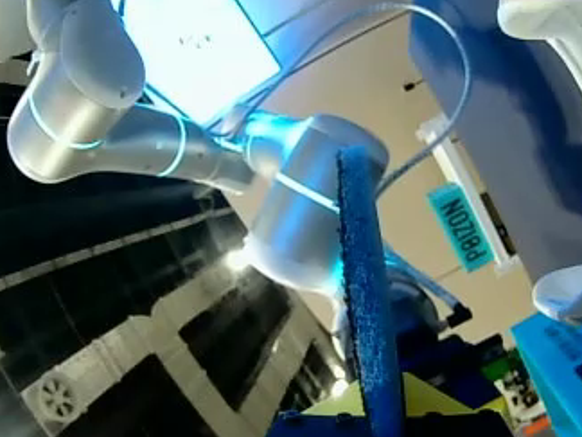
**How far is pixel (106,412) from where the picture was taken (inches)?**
Estimated at 148.6 inches.

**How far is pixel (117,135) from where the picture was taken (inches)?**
Estimated at 17.2 inches.

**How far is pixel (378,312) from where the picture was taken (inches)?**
Estimated at 3.1 inches.

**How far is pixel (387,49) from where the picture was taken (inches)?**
Estimated at 75.7 inches.

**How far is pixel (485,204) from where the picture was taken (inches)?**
Estimated at 62.9 inches.

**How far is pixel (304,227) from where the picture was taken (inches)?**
Estimated at 14.3 inches.

